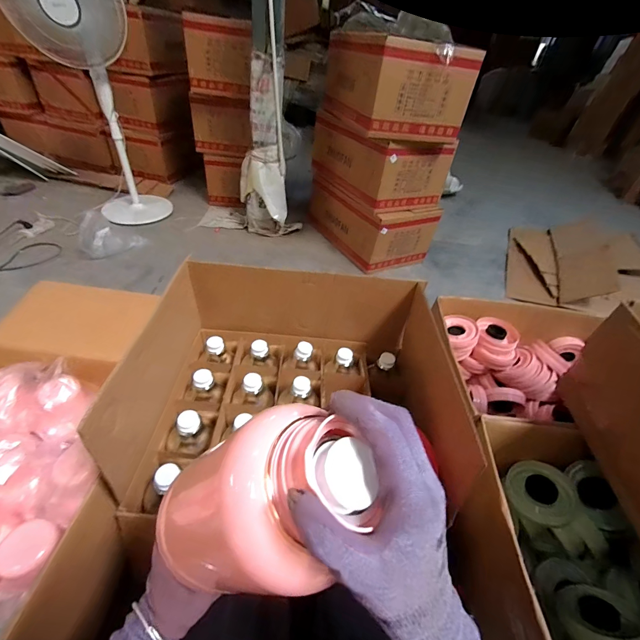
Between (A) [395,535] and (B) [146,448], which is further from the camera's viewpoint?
(B) [146,448]

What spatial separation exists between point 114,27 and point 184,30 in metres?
0.31

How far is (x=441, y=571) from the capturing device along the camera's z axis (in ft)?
0.60

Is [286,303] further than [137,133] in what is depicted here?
No

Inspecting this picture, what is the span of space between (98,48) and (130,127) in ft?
2.25

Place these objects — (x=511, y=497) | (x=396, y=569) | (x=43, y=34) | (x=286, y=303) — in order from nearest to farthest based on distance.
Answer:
(x=396, y=569) → (x=511, y=497) → (x=286, y=303) → (x=43, y=34)

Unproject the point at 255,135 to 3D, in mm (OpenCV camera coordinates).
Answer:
(-327, -935, 1634)

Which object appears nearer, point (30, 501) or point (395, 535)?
point (395, 535)

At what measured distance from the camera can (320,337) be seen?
98.7 centimetres

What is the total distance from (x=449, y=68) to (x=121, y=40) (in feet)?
4.60

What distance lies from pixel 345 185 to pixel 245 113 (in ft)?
2.50

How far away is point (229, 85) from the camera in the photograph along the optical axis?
5.759 ft

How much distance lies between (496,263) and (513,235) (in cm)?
44.8

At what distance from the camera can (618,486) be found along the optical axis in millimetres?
586

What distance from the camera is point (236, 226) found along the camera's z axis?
6.660 ft

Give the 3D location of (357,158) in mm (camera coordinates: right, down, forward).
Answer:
(185, -791, 1577)

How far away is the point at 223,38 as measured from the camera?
160.2 centimetres

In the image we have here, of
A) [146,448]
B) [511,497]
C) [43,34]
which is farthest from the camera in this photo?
[43,34]

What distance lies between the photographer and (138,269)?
5.294 feet

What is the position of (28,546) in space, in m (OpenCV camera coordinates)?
(-0.478, 0.371, 0.528)

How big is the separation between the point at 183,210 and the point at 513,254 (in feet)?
7.34

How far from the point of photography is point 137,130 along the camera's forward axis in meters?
2.09

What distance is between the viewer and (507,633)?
504 millimetres
